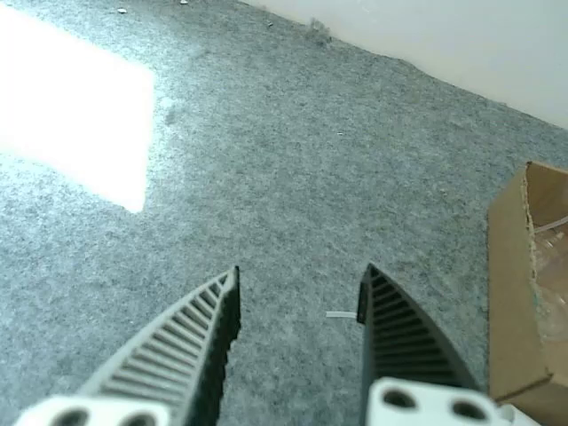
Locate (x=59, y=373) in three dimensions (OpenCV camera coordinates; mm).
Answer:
(-135, 94, 241)

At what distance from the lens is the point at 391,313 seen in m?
0.11

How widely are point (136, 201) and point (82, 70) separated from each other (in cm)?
18.0

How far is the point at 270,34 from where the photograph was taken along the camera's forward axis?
48.3 cm

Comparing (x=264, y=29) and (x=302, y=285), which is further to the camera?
(x=264, y=29)

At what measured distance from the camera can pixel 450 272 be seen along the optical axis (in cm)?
32.7

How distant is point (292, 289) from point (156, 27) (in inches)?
13.97

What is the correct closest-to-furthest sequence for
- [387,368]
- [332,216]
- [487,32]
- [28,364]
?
[387,368]
[28,364]
[332,216]
[487,32]

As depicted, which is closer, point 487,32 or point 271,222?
point 271,222

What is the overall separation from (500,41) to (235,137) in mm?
337

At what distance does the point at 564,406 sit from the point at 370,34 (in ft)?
1.51

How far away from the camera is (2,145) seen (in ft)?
1.11

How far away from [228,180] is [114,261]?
11.3cm

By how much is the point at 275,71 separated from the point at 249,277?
0.831 ft

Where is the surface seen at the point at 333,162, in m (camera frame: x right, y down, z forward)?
(0.045, -0.050, 0.376)

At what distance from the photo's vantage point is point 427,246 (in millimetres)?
339

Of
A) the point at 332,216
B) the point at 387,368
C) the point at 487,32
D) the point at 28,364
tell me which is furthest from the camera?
the point at 487,32

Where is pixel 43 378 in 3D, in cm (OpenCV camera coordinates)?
(-14.3, 9.6, 23.8)

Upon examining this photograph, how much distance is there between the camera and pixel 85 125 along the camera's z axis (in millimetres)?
364

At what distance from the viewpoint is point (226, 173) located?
35.3cm

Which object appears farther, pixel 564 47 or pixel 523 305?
pixel 564 47

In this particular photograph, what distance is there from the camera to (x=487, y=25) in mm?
464

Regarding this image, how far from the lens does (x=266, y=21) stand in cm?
49.6
